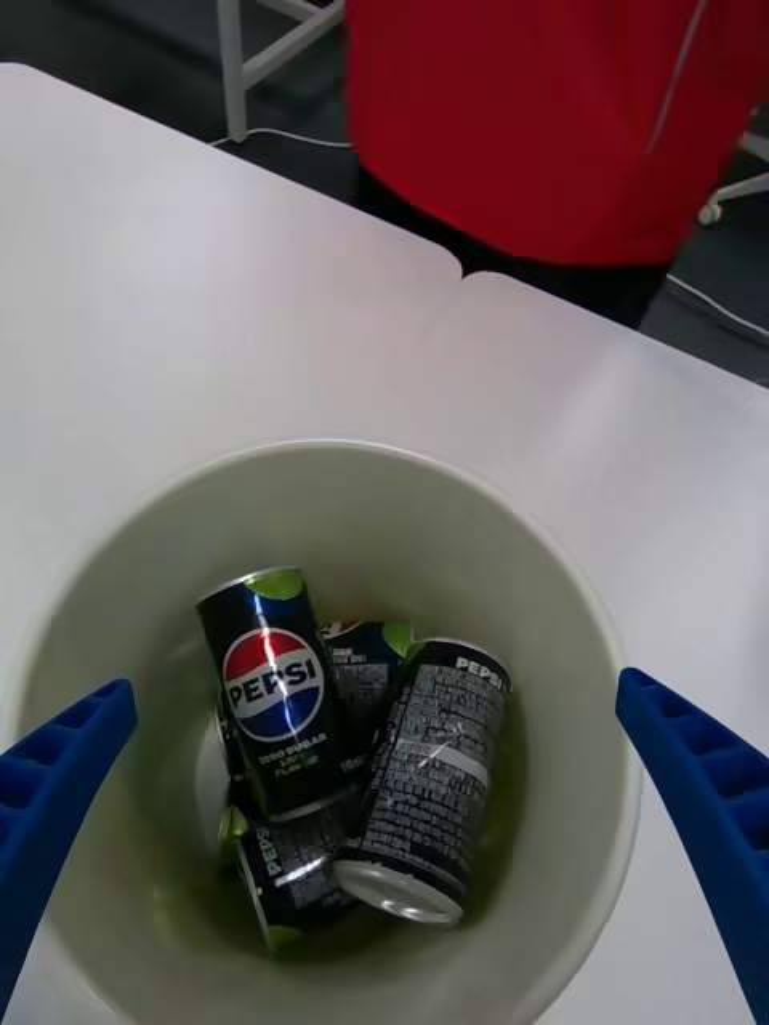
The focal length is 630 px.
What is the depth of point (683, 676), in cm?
46.0
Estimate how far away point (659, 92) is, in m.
0.492
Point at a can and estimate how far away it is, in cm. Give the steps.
Location: (417, 835)
Opposite edges: (393, 913), (453, 641)
Size in the image = sqrt((453 - 393)^2 + (913 - 641)^2) = 279 px
Physical size ≈ 10.9 cm
Distance = focal length * physical size / size in the image = 630 * 10.9 / 279 = 24.6 cm
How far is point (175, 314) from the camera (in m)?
0.573
